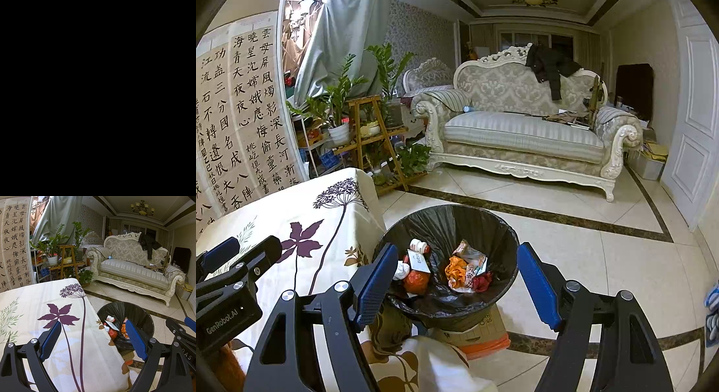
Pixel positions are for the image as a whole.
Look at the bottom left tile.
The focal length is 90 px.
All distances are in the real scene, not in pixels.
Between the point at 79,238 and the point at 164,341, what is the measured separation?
1802 mm

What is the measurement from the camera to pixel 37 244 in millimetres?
924

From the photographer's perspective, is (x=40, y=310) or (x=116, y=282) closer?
(x=40, y=310)

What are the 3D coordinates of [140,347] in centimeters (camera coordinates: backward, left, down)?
(-6.7, -4.0, 4.8)

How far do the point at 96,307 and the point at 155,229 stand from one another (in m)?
5.695

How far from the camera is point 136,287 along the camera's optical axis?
5.010ft

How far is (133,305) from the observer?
475 mm

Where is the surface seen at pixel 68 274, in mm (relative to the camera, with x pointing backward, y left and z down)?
(-1418, 473, -323)

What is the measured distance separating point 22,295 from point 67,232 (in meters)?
1.483

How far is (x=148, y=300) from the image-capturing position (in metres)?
1.518

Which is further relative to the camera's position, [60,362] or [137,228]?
[137,228]

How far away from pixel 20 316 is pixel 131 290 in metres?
1.621

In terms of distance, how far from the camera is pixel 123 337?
364 millimetres

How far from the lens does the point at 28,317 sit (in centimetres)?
24.5

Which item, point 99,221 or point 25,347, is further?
point 99,221

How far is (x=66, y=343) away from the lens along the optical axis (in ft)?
0.646

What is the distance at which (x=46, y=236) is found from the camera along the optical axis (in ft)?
3.319
